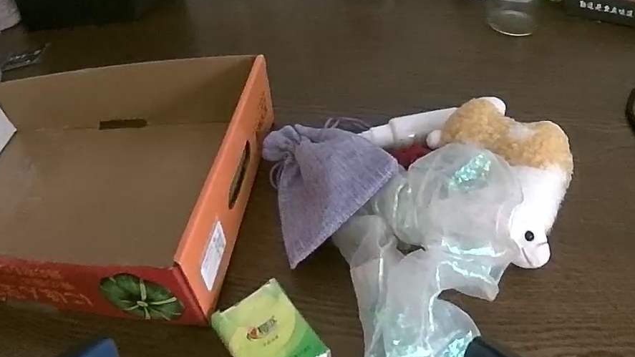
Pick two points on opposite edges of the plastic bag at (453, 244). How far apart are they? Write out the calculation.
Actual size ≈ 12.8 cm
Edges: (362, 330), (519, 184)
Size in the image = √((519 − 362)² + (330 − 184)²) = 214 px
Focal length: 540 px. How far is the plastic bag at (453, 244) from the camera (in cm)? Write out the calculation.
Depth = focal length × actual size ÷ size in the image = 540 × 12.8 ÷ 214 = 32.3 cm
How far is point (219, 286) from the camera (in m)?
0.364
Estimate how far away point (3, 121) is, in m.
0.547
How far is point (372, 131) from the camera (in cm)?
42.7
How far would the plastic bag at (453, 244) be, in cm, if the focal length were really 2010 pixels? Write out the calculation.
Depth = focal length × actual size ÷ size in the image = 2010 × 12.8 ÷ 214 = 120.2 cm
